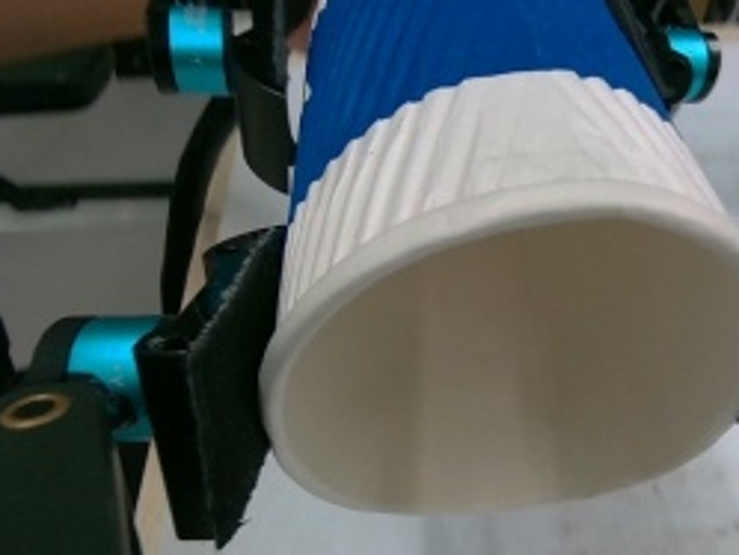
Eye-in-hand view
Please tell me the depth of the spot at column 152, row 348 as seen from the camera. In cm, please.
7.8
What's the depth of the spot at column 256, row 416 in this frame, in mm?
91
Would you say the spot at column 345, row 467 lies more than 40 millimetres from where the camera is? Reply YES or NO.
YES.
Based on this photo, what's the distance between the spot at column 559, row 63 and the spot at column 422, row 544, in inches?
7.2
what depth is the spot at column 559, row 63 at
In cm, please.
8.1
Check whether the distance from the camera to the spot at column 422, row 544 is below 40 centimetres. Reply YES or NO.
YES.
